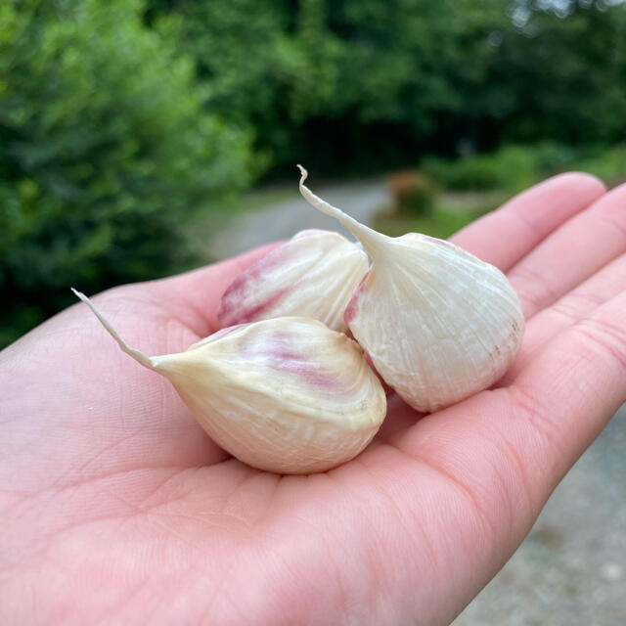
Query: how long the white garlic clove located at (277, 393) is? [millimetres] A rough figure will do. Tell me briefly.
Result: Roughly 50 mm.
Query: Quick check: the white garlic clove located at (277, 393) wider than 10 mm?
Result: Yes
